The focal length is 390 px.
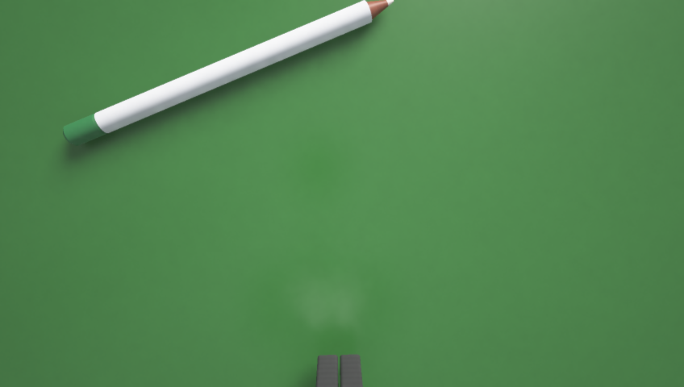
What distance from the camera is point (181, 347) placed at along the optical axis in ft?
0.49

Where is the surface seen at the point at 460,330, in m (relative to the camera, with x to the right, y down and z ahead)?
(0.047, 0.055, 0.156)

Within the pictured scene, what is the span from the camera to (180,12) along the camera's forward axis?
0.14 m

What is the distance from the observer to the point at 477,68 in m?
0.15

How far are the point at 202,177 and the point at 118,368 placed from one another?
0.263ft

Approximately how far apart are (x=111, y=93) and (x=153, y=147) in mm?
24

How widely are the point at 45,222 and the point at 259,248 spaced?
7.9 cm

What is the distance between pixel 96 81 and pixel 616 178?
0.665 ft

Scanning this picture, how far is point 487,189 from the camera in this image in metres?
0.15

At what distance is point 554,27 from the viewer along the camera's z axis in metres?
0.15

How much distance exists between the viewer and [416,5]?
5.77 inches

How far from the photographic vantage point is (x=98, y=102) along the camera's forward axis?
0.14 metres

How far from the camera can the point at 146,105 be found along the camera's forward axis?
13.6 centimetres

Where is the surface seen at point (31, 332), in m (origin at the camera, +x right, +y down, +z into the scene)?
(-0.117, 0.052, 0.147)
